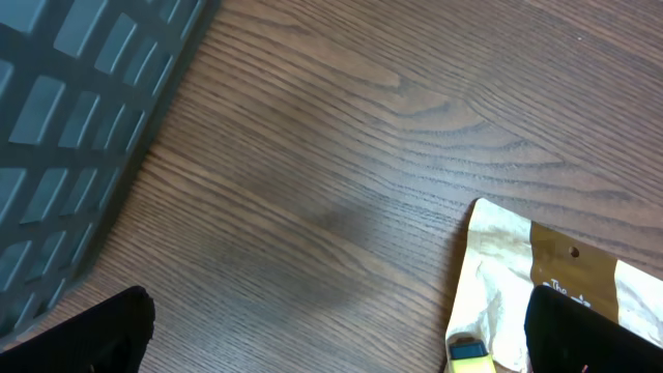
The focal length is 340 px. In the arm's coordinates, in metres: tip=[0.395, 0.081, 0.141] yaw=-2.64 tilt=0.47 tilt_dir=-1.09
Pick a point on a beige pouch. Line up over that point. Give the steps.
Beige pouch: pixel (521, 257)
Spot straight below the gripper: (330, 237)
Gap right in the picture ≈ 0.130 m
Gap up in the picture ≈ -0.011 m
Picture right, in the arm's axes = (cos(yaw), sin(yaw)) = (cos(-2.64), sin(-2.64)) = (-0.877, -0.481)
Picture up, in the arm's axes = (-sin(yaw), cos(yaw)) = (0.481, -0.877)
Move = gap right * picture right + gap up * picture up = 0.130 * (-0.877, -0.481) + (-0.011) * (0.481, -0.877) = (-0.119, -0.053) m
New position = tip + move = (0.395, 0.081) + (-0.119, -0.053) = (0.276, 0.028) m
Distance to move = sqrt((-0.119)^2 + (-0.053)^2) = 0.130 m
Lined up to begin with (within 0.02 m)? 0.130 >= 0.02, so no
